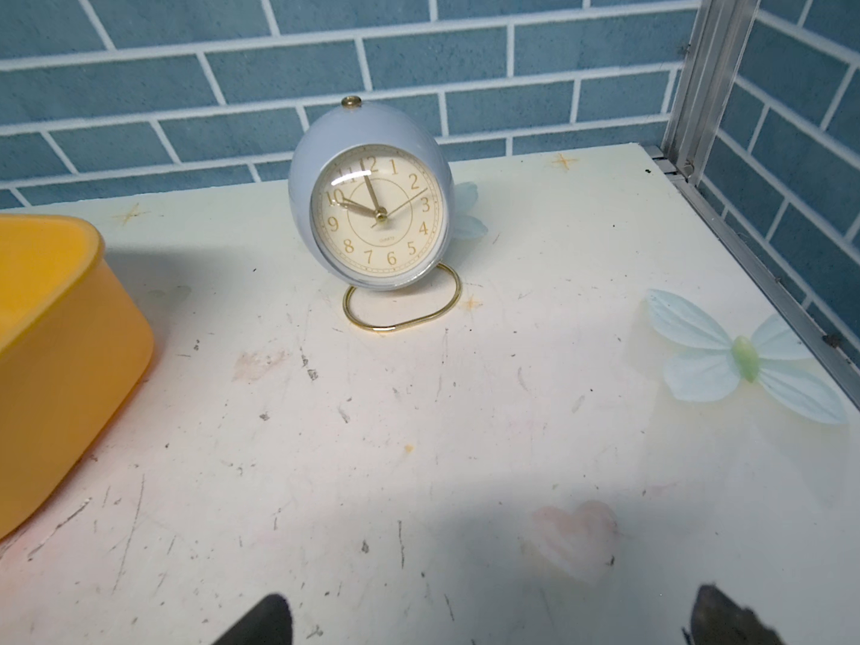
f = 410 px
- How far must the arm move sideways so the gripper is aligned with the yellow tub at [8, 401] in metres? Tell me briefly.
- Probably 0.187 metres to the left.
- Looking through the gripper camera, what's the vertical distance between the gripper's aim line and the yellow tub at [8, 401] in metres? Tell me briefly.
- Looks like 0.006 metres up.
- Give the along-axis distance from the fingertip plane to the yellow tub at [8, 401]. Report lengths in metres. Tell me briefly.
- 0.075 metres along the approach axis.
